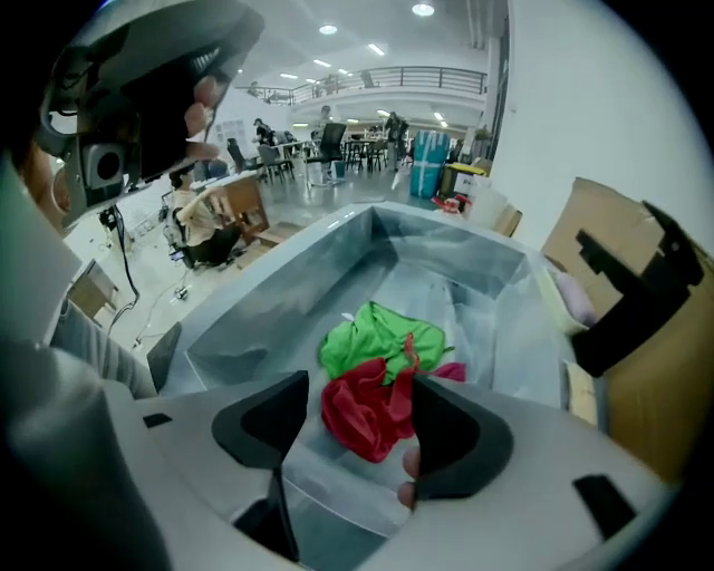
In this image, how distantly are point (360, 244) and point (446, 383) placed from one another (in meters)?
0.344

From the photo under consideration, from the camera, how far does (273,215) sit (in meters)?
1.897

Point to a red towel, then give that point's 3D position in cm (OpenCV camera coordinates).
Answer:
(366,415), at (0.9, 14.5, 16.6)

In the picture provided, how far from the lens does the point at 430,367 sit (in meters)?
0.232

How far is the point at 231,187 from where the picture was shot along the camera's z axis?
1.240m

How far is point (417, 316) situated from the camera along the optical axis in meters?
0.302

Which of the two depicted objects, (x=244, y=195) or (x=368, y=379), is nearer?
(x=368, y=379)

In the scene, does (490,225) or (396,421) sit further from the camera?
(490,225)

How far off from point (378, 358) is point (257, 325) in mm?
169

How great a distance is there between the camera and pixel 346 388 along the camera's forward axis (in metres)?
0.184

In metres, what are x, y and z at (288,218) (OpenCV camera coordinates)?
(-0.830, -0.844, 1.814)

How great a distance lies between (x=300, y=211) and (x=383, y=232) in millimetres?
1913

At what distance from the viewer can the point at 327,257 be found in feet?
0.935

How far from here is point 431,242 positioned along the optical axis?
0.342 m

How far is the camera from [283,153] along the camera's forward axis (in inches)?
99.62

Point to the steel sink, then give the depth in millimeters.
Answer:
(268, 308), 210 millimeters

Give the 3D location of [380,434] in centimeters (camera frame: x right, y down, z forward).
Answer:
(2.6, 17.1, 16.1)

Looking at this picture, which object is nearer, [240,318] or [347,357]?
[240,318]

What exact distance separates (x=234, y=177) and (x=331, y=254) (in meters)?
1.867

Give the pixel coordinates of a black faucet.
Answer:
(637, 298)

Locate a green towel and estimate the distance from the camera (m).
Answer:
(380, 340), 0.242 m
